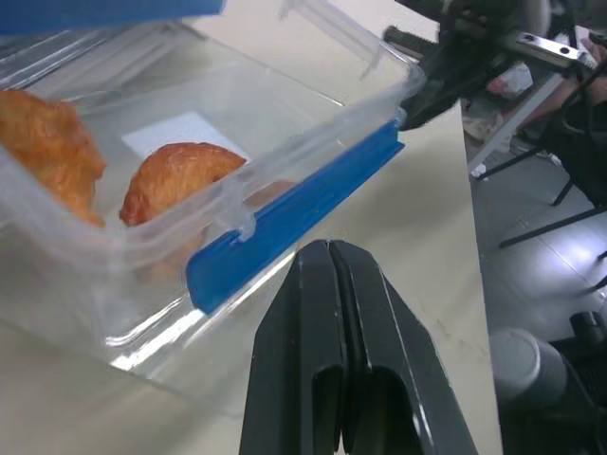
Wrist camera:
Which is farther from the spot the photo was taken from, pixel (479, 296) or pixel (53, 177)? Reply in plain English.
I'd go with pixel (479, 296).
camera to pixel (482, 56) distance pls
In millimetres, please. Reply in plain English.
Maybe 239 millimetres.
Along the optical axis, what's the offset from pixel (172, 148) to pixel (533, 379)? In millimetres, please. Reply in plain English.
Pixel (533, 379) is 206 millimetres farther back.
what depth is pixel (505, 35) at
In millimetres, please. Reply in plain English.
I'd estimate 228 millimetres.
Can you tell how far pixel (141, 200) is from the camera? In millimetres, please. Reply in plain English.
I'd estimate 149 millimetres.
